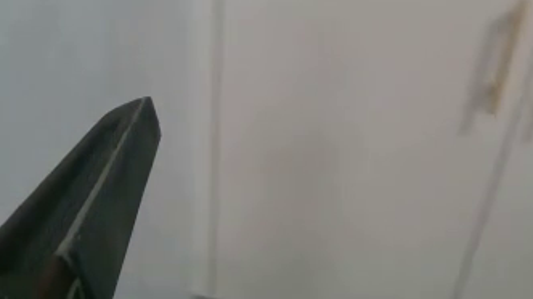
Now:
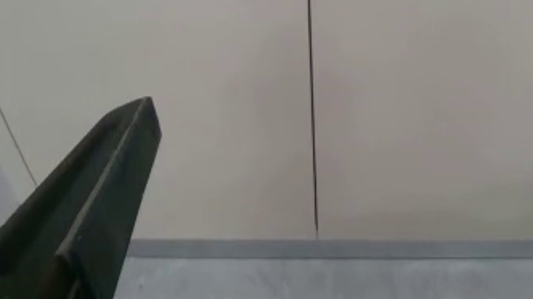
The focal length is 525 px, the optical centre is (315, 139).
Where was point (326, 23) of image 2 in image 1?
[513, 168]
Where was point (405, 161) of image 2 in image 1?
out of view
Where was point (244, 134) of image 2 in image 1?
[412, 242]
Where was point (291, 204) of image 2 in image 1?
out of view
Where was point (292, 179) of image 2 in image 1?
[438, 286]
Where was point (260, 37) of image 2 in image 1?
[456, 170]
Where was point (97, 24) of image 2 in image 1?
[328, 137]
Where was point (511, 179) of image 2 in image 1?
out of view
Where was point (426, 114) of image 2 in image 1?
out of view
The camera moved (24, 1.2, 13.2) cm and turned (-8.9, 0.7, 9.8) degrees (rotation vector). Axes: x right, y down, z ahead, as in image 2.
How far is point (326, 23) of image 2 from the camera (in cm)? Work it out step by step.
Same point in image 1: (513, 168)
Lens distortion: small
Corrected for the turn = (513, 168) rotated by (8.9, -0.7, -9.8) degrees = (502, 53)
Parallax in x = 502 - 326 = 176 px
Pixels from centre = 502 - 315 = 187 px
Depth = (focal length * move right - pixels from centre * move ahead) / parallax = (525 * 24 - 187 * 13.2) / 176 = (12600 - 2468.4) / 176 = 10131.6 / 176 = 57.6 cm
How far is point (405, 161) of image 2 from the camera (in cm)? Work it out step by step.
Same point in image 1: out of view, so can't triangulate
Estimated depth ~ 69.2 cm
